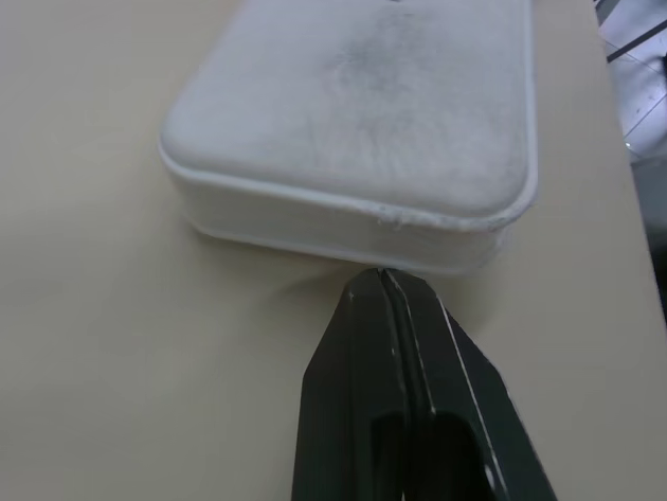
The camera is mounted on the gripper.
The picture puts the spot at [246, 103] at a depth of 97 mm.
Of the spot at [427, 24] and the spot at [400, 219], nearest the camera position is the spot at [400, 219].
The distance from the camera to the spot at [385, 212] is 86 mm.
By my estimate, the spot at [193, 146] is 90 mm from the camera.
